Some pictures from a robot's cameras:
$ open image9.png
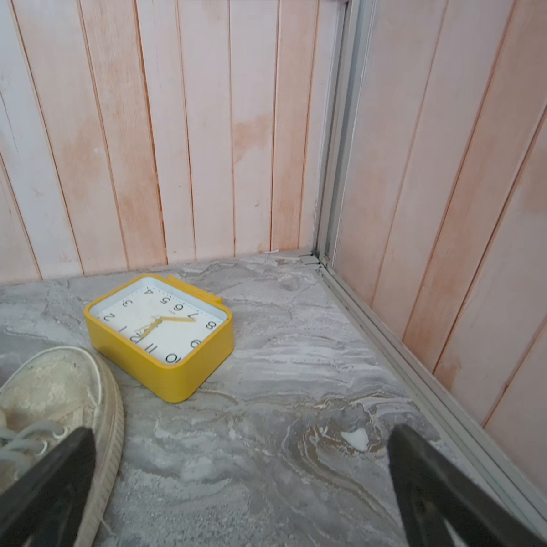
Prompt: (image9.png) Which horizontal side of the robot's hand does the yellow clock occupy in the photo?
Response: left

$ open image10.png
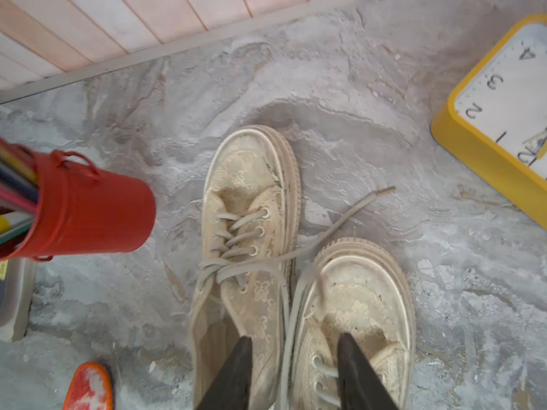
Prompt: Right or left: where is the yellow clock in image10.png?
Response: right

